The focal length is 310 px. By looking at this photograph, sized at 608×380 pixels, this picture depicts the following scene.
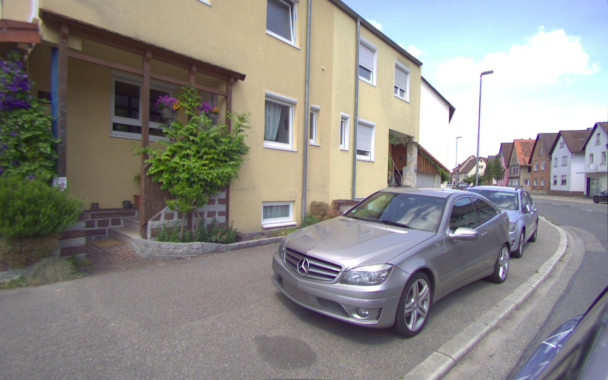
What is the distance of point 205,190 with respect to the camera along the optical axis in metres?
6.27

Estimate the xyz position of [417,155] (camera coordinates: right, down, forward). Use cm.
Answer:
(558, -142, 1487)

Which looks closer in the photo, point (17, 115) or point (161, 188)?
point (17, 115)

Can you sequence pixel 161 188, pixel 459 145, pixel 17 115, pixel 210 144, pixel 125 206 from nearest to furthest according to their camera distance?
pixel 17 115, pixel 161 188, pixel 210 144, pixel 125 206, pixel 459 145

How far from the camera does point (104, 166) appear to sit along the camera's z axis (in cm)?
650

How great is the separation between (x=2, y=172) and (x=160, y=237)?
2233mm

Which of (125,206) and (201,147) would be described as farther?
(125,206)

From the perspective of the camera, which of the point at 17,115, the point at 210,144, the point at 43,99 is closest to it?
the point at 17,115

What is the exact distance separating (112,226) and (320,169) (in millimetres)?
5536

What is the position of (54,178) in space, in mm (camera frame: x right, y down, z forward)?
(-3643, -118, 4659)

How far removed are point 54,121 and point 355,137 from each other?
808 centimetres

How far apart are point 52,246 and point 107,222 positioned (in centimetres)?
233

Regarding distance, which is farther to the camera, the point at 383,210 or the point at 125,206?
the point at 125,206

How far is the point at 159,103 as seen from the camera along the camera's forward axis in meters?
5.84

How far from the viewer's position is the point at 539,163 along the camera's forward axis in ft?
188

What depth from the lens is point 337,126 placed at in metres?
10.0

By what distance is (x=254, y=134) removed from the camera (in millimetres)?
7573

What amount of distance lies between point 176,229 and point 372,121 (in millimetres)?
8318

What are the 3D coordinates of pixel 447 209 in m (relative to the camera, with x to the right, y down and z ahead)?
(1.81, 0.28, 3.86)

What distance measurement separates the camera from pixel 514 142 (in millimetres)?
79107

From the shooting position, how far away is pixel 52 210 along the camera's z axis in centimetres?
397

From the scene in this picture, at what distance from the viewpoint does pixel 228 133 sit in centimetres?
678

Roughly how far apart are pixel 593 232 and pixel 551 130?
187ft
